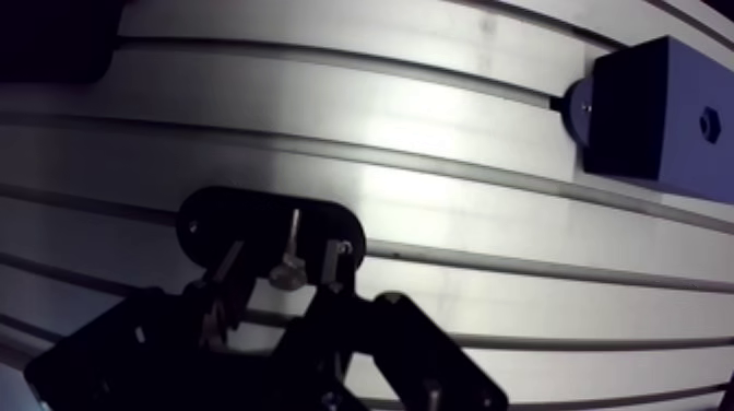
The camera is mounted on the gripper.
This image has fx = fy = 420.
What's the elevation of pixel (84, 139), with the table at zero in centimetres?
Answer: 0.0 cm
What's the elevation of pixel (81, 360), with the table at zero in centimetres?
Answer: 13.4 cm
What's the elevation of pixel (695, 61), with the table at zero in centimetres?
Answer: 7.0 cm
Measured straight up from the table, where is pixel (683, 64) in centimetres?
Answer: 7.0 cm
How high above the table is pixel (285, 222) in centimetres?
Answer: 1.6 cm
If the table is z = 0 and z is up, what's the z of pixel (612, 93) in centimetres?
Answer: 2.7 cm
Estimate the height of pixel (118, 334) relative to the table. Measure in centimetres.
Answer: 12.0 cm
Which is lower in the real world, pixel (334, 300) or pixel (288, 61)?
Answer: pixel (288, 61)
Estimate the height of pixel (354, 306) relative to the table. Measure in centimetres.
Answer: 10.0 cm
